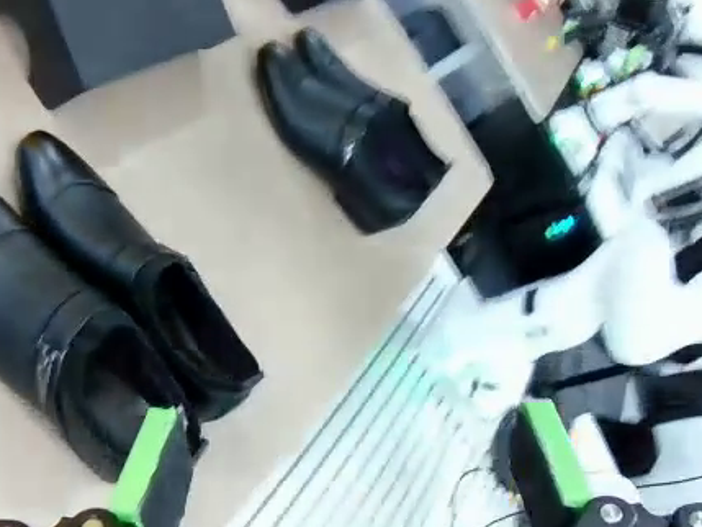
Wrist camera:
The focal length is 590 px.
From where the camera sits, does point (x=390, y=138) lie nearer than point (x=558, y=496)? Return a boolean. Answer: false
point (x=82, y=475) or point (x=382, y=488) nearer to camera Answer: point (x=82, y=475)
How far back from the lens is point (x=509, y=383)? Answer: ~1.002 meters
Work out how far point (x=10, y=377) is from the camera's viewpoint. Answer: ~0.356 meters
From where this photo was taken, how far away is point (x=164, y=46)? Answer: ~0.509 meters
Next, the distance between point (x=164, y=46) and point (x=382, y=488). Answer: ~0.636 meters
